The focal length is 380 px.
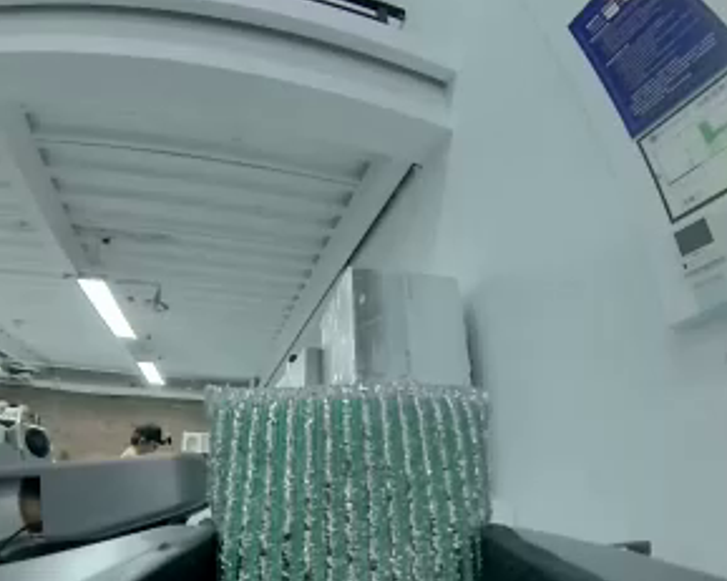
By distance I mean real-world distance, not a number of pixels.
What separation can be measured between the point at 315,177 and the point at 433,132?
0.817 m

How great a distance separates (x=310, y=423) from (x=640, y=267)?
0.860 metres

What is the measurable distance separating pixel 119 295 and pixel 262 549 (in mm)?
3767

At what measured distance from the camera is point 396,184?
6.254ft

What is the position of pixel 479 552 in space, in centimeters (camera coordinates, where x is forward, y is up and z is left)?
(7.8, -6.3, -2.9)

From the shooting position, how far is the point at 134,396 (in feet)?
16.546

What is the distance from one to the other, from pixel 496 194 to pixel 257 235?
70.44 inches

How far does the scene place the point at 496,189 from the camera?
1210 millimetres

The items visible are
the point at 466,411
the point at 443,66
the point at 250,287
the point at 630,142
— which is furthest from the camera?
the point at 250,287

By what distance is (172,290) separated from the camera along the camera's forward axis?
123.40 inches

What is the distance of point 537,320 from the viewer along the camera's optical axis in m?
0.961

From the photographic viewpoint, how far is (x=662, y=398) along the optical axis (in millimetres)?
606

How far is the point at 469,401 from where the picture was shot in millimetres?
100

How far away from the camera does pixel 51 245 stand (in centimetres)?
209.9

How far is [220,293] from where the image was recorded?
3.219 metres

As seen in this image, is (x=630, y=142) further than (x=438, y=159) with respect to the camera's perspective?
No

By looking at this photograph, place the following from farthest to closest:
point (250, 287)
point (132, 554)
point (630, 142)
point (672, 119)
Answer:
point (250, 287) → point (630, 142) → point (672, 119) → point (132, 554)

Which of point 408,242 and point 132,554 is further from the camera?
point 408,242

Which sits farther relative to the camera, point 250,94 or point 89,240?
point 89,240

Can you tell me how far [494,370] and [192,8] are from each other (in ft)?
5.576

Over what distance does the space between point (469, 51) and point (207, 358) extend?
4.463m

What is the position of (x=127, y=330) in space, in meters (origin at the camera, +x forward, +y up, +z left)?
(2.998, -0.317, 2.091)

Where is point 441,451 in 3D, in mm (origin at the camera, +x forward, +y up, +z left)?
(91, -41, -20)
